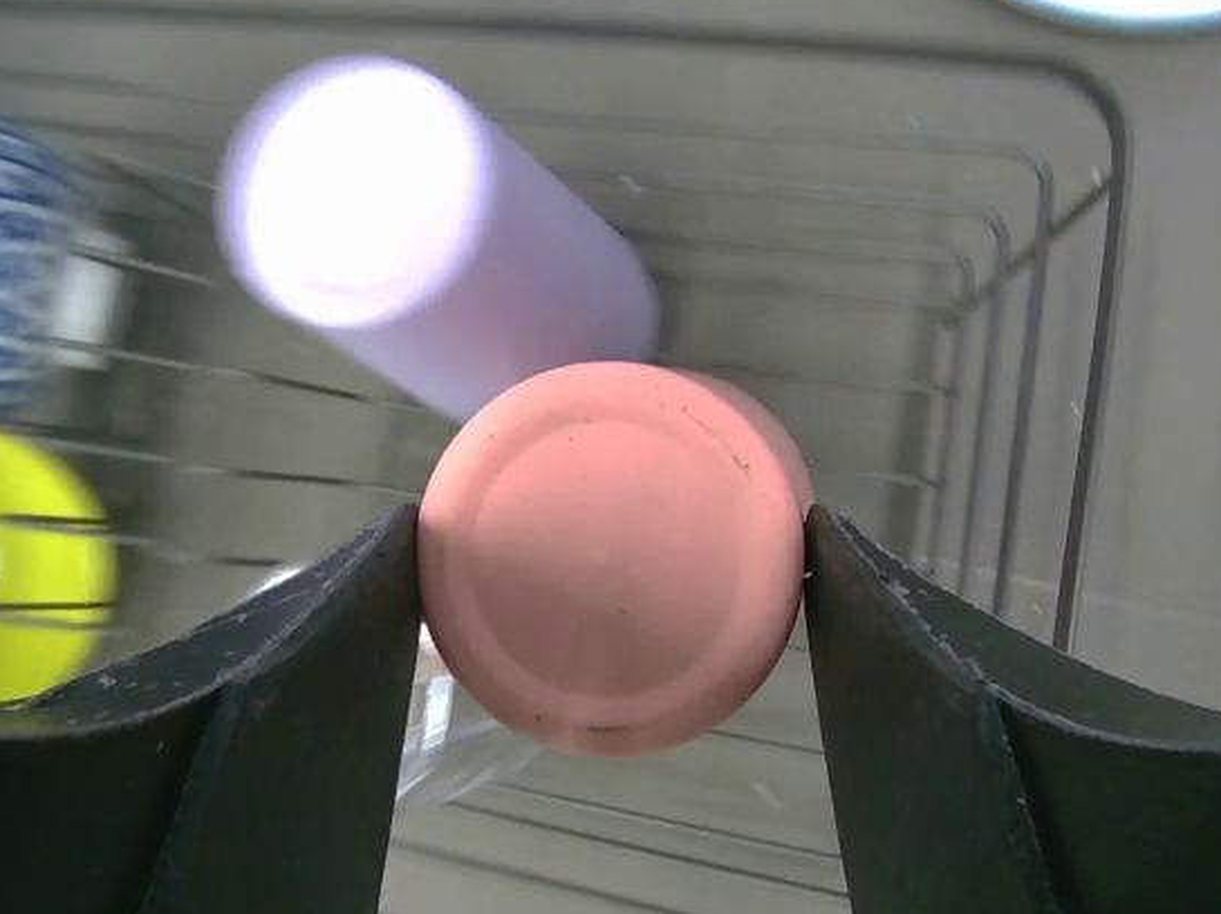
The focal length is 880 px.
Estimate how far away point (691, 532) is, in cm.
12.8
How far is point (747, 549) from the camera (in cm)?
12.7
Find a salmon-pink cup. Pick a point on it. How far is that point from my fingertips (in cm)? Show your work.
Where the fingertips would meet: at (618, 525), depth ~ 14.9 cm
Salmon-pink cup: at (610, 556), depth ~ 12.8 cm
Forward = object depth - fingertip depth = 12.8 - 14.9 = -2.1 cm
Right of the fingertips ~ -0.1 cm
Down from the fingertips ~ 0.2 cm
Distance = sqrt(forward**2 + right**2 + down**2) = sqrt((-2.1)**2 + (-0.1)**2 + 0.2**2) = 2.1 cm
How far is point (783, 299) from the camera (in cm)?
32.3
